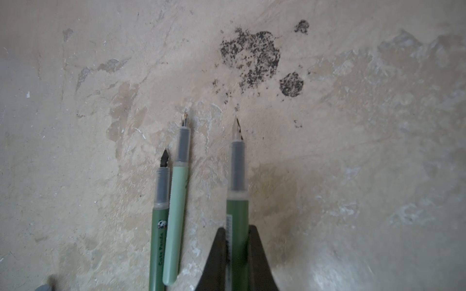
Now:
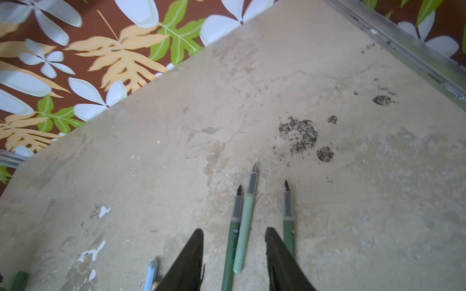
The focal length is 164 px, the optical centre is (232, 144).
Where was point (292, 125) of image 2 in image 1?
[241, 42]
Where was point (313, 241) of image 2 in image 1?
[276, 218]
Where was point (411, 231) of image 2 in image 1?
[407, 183]
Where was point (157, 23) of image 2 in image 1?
out of view
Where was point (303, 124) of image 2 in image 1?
[258, 39]
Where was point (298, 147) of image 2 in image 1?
[251, 78]
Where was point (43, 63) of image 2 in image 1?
out of view
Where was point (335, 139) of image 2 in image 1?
[305, 59]
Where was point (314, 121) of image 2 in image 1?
[275, 32]
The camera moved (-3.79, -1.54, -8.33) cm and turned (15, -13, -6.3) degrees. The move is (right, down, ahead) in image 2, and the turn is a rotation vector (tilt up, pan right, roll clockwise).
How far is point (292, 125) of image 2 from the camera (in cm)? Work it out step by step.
Same point in image 1: (241, 42)
Lens distortion: small, but non-square pixels can throw off triangulation
Depth ≈ 24.0 cm
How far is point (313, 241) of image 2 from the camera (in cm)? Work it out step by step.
Same point in image 1: (276, 218)
Lens distortion: small, but non-square pixels can throw off triangulation
Depth ≈ 17.4 cm
